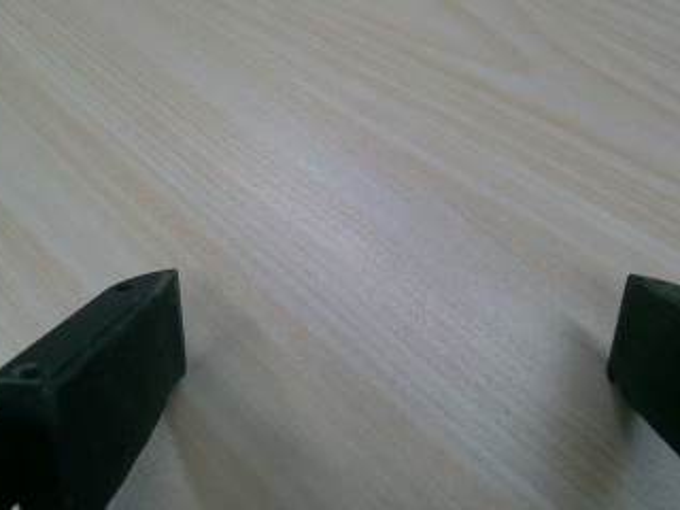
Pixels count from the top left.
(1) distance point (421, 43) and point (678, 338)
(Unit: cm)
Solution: 11.5
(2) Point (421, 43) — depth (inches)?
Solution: 5.8
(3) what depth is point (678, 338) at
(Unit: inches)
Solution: 2.7
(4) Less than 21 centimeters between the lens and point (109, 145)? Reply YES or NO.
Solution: YES
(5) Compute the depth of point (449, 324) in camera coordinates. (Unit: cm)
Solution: 10.3
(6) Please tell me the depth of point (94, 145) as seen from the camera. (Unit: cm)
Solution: 12.9
